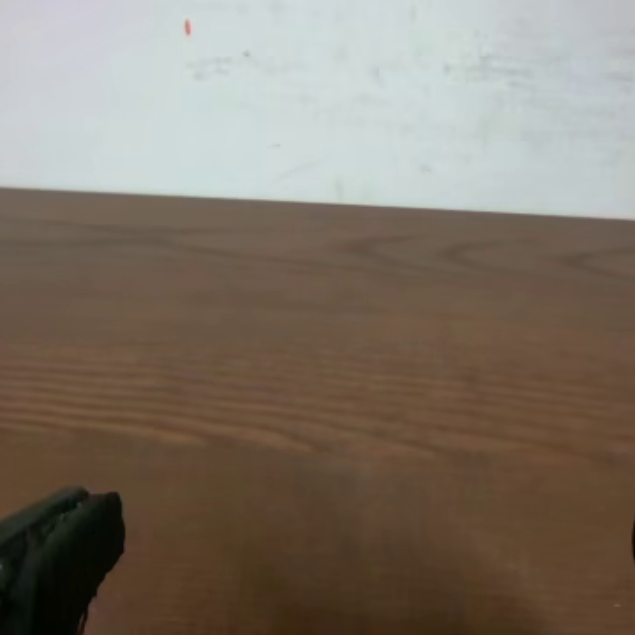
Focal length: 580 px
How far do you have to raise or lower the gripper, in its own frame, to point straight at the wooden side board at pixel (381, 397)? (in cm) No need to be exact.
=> Down: 13 cm.
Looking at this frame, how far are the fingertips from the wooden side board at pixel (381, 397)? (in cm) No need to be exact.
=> Roughly 27 cm.
